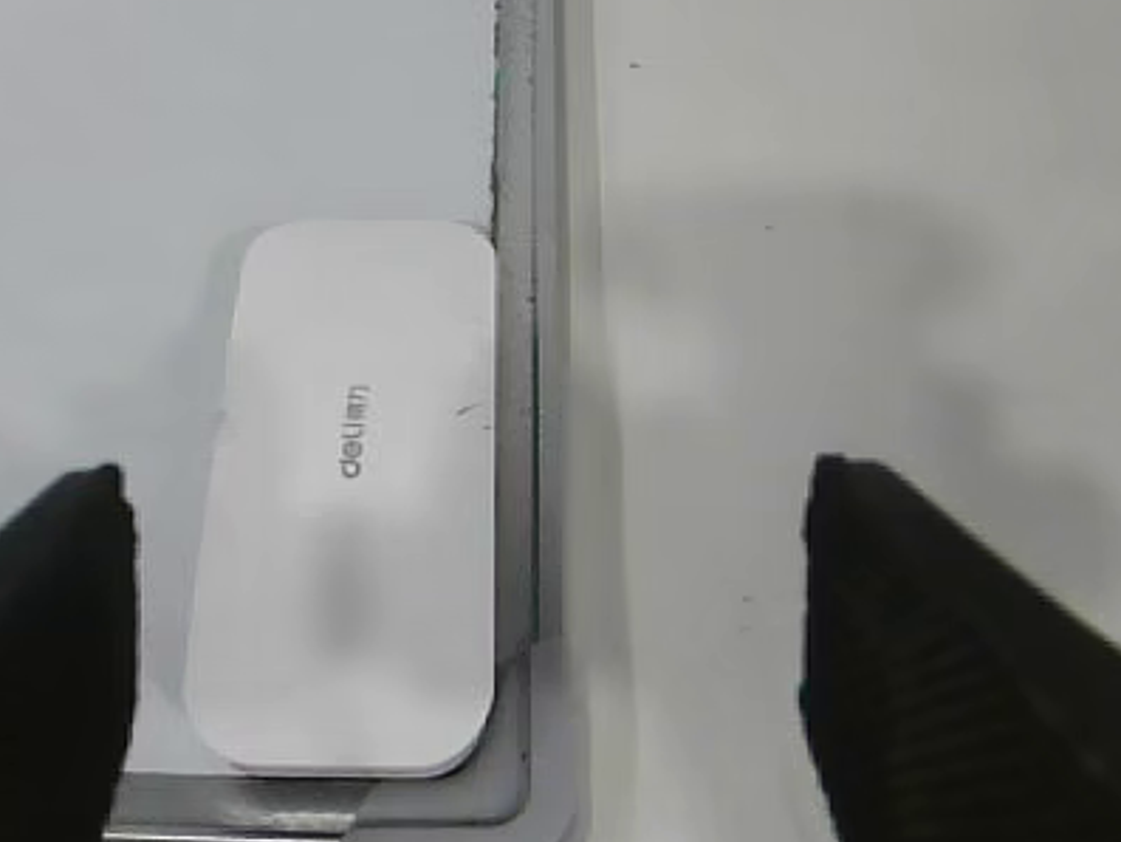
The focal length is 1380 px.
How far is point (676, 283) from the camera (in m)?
0.369
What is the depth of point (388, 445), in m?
0.301
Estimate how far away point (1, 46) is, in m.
0.411
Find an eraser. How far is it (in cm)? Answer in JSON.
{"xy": [351, 490], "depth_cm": 29.5}
